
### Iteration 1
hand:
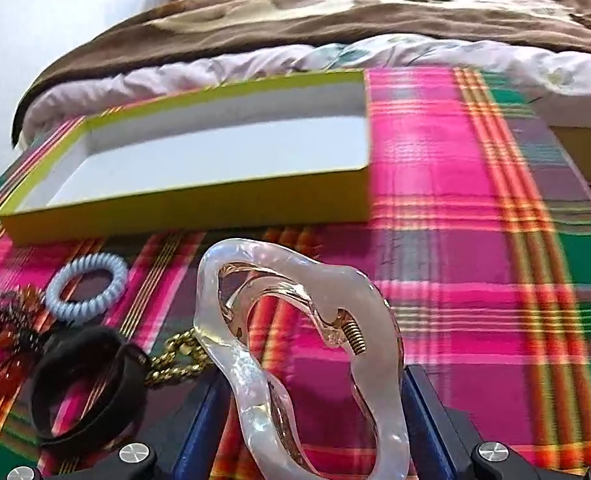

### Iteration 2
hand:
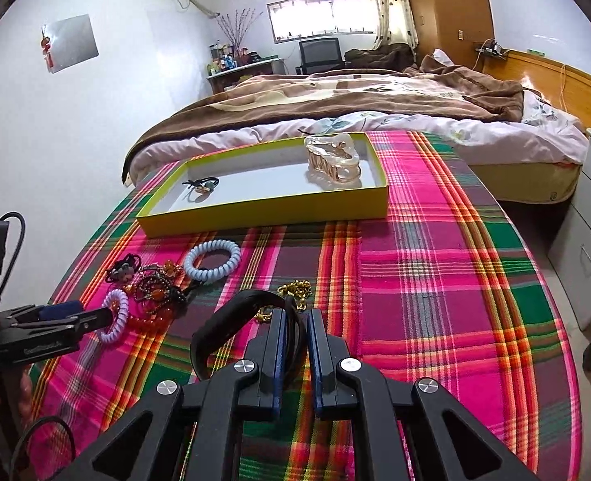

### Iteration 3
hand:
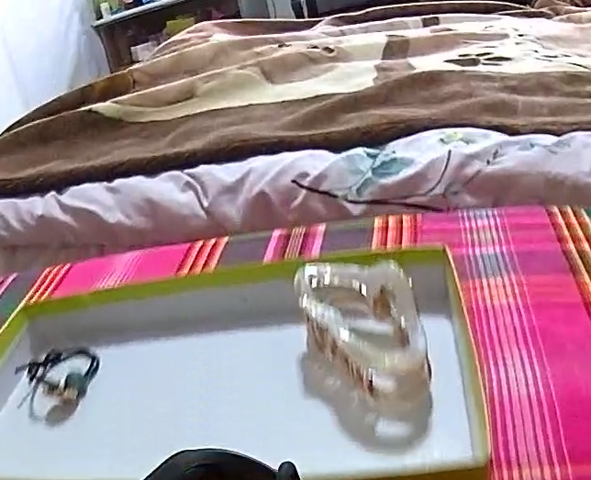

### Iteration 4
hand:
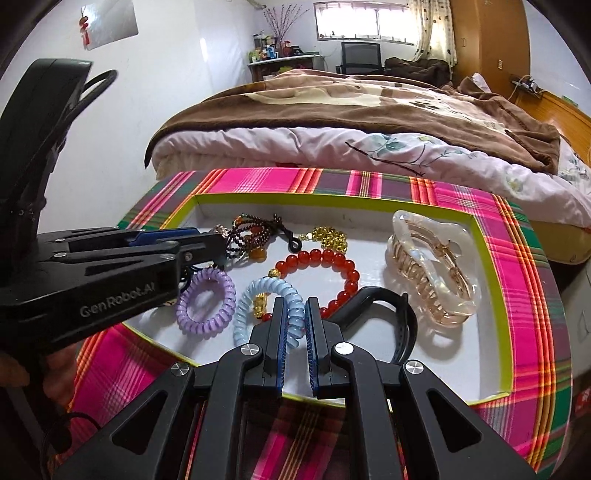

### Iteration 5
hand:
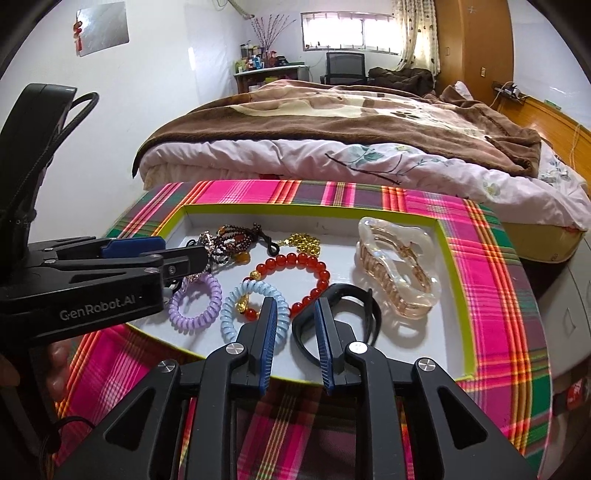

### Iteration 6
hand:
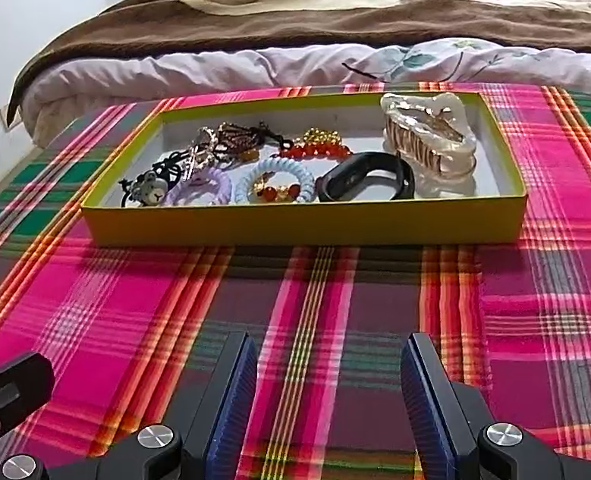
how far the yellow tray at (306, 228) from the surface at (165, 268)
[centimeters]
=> roughly 9.1 centimeters
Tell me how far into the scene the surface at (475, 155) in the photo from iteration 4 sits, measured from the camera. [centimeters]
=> roughly 38.4 centimeters
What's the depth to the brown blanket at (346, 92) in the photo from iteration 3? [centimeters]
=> roughly 93.2 centimeters
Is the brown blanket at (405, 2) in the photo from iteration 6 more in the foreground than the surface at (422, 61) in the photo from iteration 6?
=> no
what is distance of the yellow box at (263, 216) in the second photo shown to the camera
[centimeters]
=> roughly 23.5 centimeters
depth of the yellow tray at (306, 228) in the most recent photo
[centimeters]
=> roughly 26.5 centimeters
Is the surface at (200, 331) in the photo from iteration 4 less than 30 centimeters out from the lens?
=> yes
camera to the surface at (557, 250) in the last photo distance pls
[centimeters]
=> roughly 24.4 centimeters
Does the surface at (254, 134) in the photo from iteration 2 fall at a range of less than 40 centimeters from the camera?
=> no
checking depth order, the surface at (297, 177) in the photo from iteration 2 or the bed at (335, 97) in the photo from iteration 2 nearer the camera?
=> the surface at (297, 177) in the photo from iteration 2
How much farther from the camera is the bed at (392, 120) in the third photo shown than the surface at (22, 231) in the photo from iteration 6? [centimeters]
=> 41.0 centimeters
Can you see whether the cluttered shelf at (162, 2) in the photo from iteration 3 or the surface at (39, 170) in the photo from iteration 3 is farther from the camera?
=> the cluttered shelf at (162, 2) in the photo from iteration 3
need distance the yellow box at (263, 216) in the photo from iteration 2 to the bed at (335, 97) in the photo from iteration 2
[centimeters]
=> roughly 80.9 centimeters
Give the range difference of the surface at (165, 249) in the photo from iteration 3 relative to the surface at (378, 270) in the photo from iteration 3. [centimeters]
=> roughly 17.0 centimeters
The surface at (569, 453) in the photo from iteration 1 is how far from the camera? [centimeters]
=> roughly 10.3 centimeters
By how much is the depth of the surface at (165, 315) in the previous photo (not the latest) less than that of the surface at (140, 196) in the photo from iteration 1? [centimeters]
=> 4.0 centimeters
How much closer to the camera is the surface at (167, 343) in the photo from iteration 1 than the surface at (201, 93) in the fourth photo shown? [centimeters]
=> 125.3 centimeters
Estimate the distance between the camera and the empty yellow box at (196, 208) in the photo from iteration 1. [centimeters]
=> roughly 21.7 centimeters
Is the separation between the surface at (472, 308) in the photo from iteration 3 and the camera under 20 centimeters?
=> no
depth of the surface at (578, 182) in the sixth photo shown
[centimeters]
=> roughly 29.0 centimeters
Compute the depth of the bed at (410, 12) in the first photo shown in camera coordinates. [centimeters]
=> roughly 81.1 centimeters
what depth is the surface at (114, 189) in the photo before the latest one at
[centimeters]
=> roughly 104.1 centimeters
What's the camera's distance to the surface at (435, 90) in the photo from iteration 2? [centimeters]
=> roughly 98.5 centimeters
